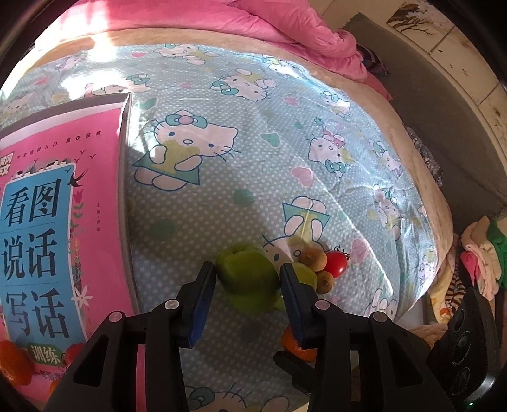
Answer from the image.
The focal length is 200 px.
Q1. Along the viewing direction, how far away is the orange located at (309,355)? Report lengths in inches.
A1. 3.8 in

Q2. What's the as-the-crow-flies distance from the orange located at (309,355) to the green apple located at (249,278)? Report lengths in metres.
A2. 0.066 m

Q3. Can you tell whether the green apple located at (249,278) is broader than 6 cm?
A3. nope

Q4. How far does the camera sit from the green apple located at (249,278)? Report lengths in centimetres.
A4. 12.1 cm

